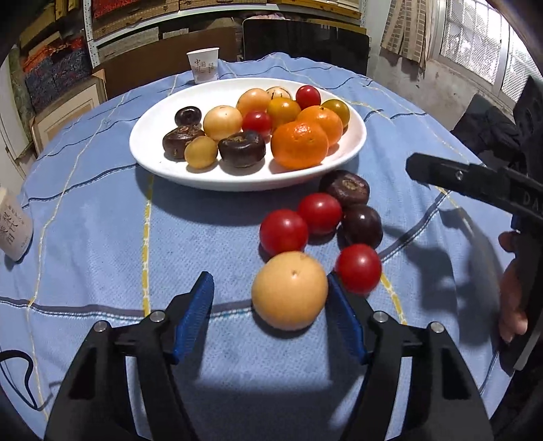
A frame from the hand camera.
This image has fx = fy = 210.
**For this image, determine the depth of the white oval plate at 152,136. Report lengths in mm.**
193

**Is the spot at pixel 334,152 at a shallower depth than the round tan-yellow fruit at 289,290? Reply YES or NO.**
NO

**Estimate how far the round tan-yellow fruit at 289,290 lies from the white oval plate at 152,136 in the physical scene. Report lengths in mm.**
215

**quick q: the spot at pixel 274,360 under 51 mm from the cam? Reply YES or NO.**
NO

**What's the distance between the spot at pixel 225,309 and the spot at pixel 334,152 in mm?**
168

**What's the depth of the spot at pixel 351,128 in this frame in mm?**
200

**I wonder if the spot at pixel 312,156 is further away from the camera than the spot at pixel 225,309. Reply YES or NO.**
YES

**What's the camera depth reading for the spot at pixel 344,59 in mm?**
1120

